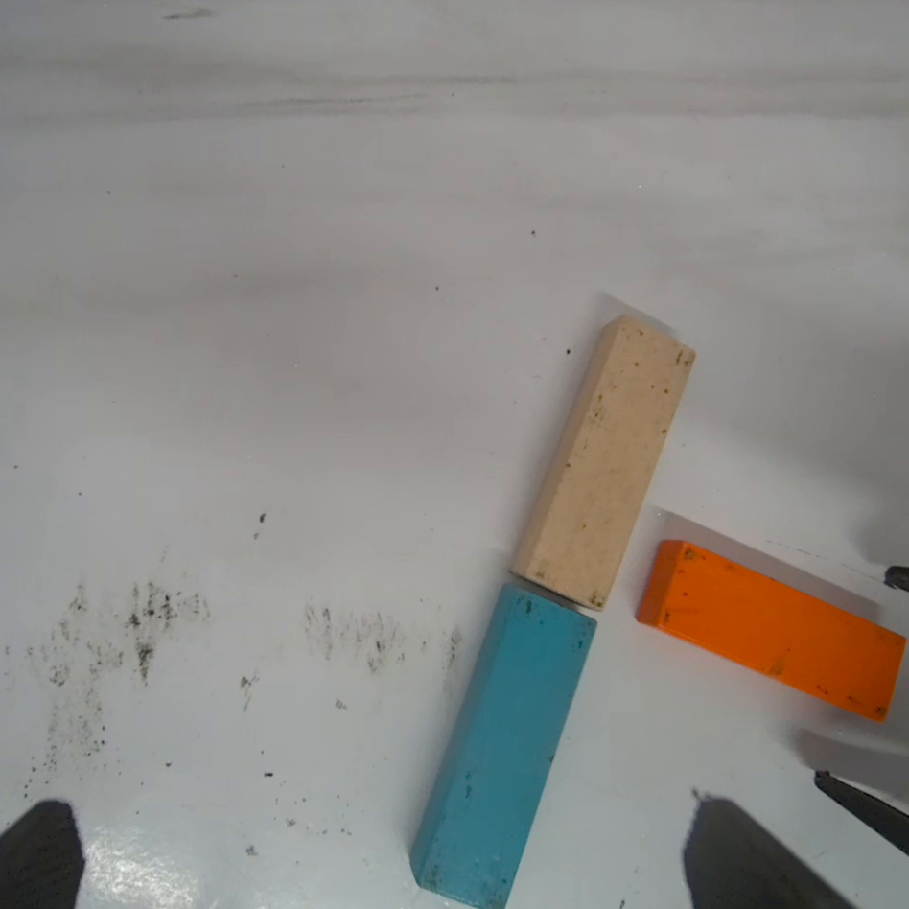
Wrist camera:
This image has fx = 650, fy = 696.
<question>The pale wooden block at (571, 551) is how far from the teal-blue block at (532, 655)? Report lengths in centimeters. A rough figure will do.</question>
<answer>about 3 cm</answer>
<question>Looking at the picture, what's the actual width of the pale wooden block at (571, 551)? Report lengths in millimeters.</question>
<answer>about 32 mm</answer>
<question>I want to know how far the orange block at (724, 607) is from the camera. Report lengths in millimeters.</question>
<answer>about 212 mm</answer>
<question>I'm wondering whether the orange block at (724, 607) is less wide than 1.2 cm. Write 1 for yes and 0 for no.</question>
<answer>0</answer>
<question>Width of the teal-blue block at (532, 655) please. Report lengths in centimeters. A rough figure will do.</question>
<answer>about 3 cm</answer>
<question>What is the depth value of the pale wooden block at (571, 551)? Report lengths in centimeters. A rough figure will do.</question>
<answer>about 21 cm</answer>
